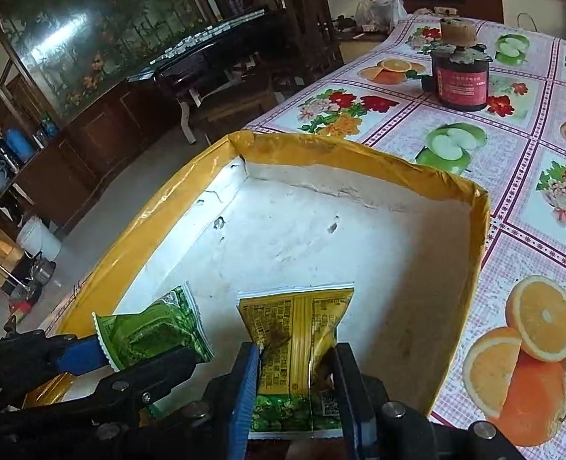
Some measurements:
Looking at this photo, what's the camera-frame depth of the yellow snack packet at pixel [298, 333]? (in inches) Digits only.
4.4
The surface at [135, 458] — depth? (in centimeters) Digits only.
5.6
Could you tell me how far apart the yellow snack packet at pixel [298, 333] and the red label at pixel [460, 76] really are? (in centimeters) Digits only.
25.7
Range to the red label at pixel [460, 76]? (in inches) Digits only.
8.5
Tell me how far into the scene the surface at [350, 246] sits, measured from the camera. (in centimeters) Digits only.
17.6
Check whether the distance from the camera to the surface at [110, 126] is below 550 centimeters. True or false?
true
